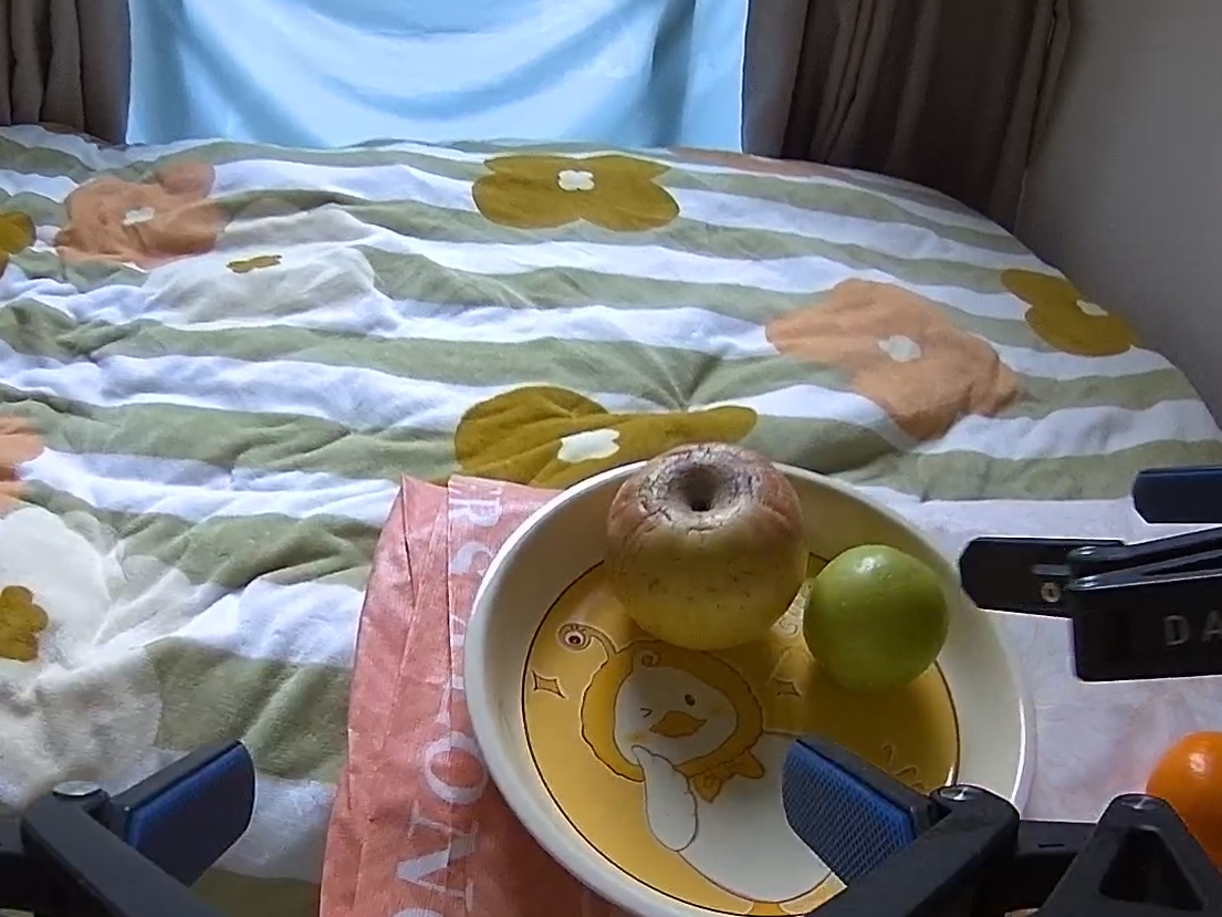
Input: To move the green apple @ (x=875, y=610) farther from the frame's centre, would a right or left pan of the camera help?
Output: Left
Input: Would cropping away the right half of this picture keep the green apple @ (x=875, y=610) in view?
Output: No
